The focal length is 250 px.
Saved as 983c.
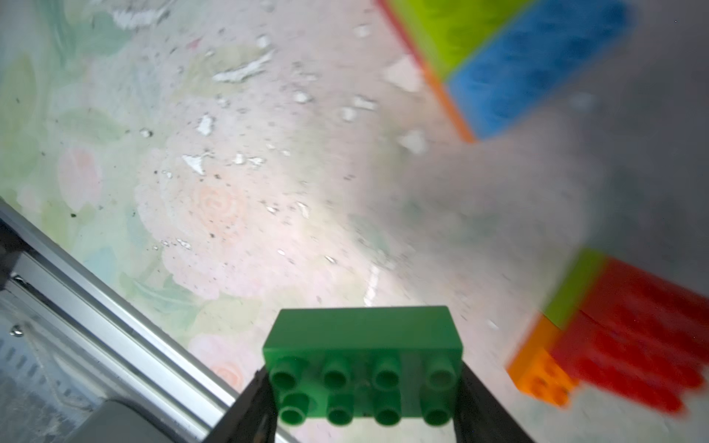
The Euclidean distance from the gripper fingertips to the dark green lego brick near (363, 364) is 0.9 inches.
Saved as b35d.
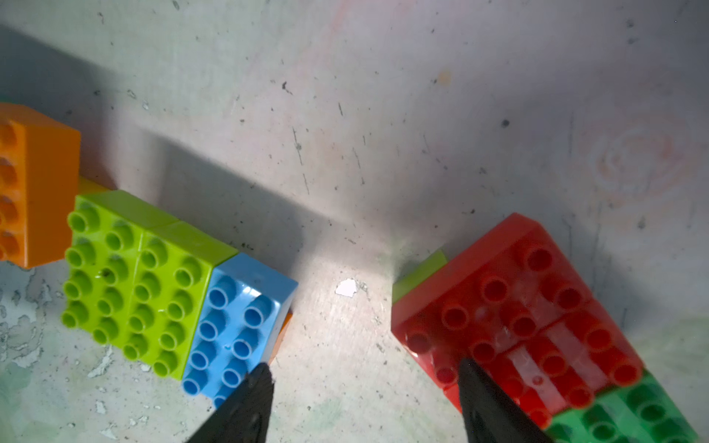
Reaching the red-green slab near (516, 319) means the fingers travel 2.2 inches to the right, 0.9 inches up and 0.1 inches forward.
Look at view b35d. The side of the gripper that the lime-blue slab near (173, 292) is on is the left.
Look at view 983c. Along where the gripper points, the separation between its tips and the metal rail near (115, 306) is 3.3 inches.
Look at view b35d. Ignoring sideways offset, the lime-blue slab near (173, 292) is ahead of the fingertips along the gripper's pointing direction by 0.8 inches.
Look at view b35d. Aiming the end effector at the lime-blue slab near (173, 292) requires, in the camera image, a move up.
